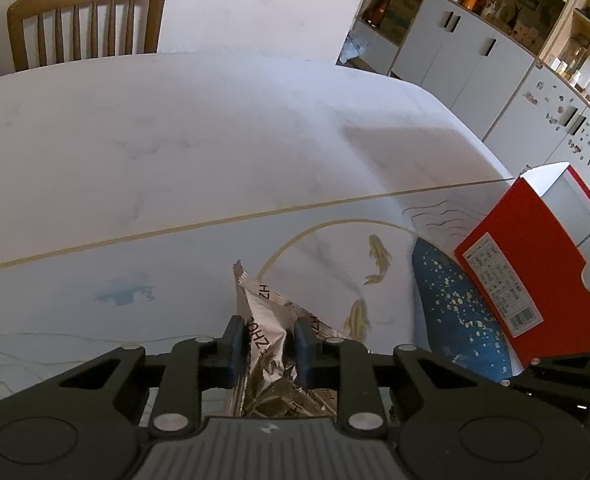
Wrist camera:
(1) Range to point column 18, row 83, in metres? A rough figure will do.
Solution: Its depth is about 0.26 metres.
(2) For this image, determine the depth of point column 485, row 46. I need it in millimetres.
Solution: 1625 millimetres from the camera.
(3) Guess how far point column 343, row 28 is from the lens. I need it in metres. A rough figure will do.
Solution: It's roughly 1.10 metres from the lens.
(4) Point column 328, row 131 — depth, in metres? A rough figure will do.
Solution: Its depth is about 0.36 metres.
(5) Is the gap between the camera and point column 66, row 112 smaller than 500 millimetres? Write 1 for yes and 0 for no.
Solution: 1
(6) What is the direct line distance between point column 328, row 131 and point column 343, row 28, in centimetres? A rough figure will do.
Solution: Around 104 centimetres.
